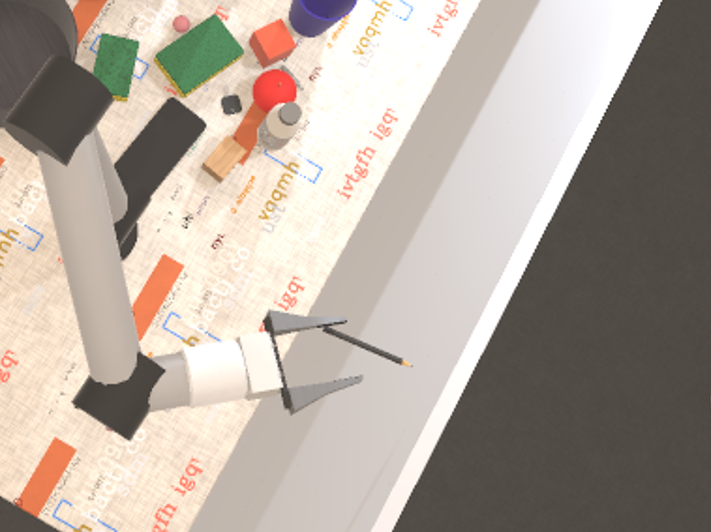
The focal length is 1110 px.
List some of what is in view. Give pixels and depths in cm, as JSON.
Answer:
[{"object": "sponge", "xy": [117, 64], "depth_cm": 155.7}, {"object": "bottle", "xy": [280, 126], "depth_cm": 153.4}, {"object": "block", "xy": [224, 160], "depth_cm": 158.1}]

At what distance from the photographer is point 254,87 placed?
160.1 centimetres

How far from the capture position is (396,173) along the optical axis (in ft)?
7.527

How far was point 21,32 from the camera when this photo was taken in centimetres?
155.2

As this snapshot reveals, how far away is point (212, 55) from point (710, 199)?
1529mm

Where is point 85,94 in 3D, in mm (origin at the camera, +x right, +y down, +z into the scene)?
(-260, -166, 1047)

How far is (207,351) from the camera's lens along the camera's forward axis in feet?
4.000

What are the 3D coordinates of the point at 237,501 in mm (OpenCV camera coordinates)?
(-206, 408, 1938)

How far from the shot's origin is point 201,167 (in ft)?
5.248

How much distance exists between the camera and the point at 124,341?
3.801ft

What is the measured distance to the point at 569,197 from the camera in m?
2.632

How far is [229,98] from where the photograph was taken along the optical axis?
5.327 ft
